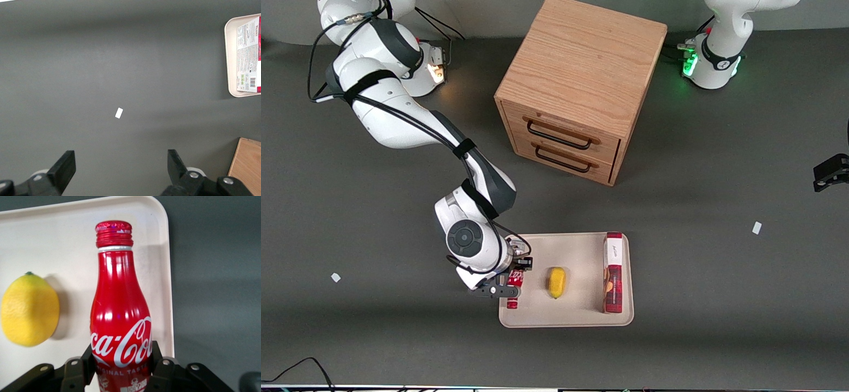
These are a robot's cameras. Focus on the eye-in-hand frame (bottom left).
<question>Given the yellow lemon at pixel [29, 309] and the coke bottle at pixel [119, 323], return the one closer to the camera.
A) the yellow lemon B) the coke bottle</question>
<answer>B) the coke bottle</answer>
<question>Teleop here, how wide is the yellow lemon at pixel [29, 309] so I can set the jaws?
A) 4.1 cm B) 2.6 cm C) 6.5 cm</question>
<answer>C) 6.5 cm</answer>
